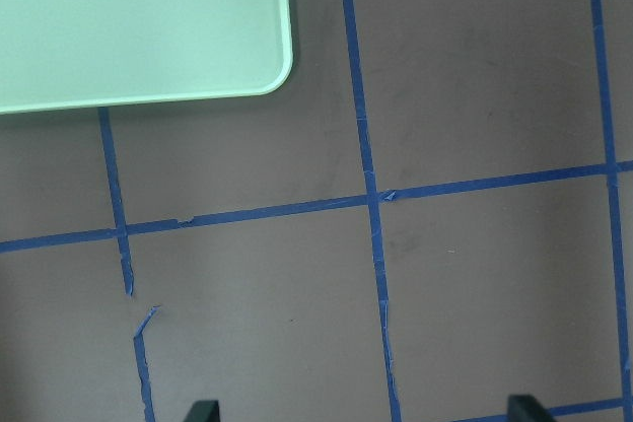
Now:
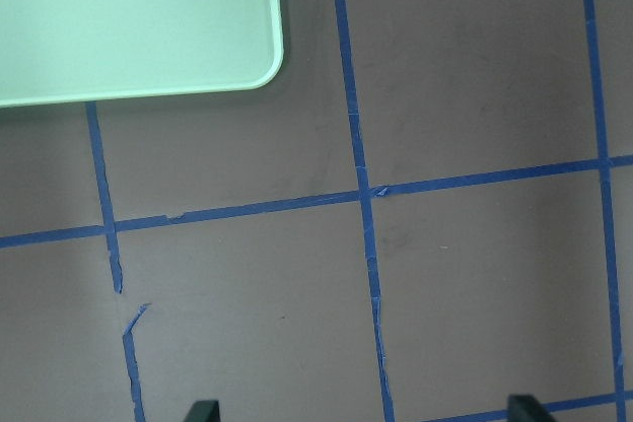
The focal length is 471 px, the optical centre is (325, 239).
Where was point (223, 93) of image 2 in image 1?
[233, 99]
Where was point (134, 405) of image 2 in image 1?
[144, 406]
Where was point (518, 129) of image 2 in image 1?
[526, 134]
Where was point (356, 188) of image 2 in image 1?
[364, 192]
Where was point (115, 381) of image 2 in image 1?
[125, 382]
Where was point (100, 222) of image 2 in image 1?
[113, 225]
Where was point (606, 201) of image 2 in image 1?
[613, 205]
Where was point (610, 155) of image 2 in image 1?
[617, 160]
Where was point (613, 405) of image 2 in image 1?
[620, 409]
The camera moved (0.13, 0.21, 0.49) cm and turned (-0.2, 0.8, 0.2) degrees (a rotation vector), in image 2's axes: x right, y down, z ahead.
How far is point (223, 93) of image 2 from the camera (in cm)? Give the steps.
In image 1: (233, 99)
Lens distortion: small
Corrected for the turn = (233, 99) rotated by (0.2, -0.8, -0.2) degrees = (226, 97)
Disparity in y = 97 - 93 = 4 px, too small to triangulate
Estimated depth ~ 44.0 cm
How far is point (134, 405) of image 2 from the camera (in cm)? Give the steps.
In image 1: (144, 406)
Lens distortion: small
Corrected for the turn = (144, 406) rotated by (0.2, -0.8, -0.2) degrees = (137, 406)
Disparity in x = 137 - 134 = 3 px, too small to triangulate
Estimated depth ~ 46.1 cm
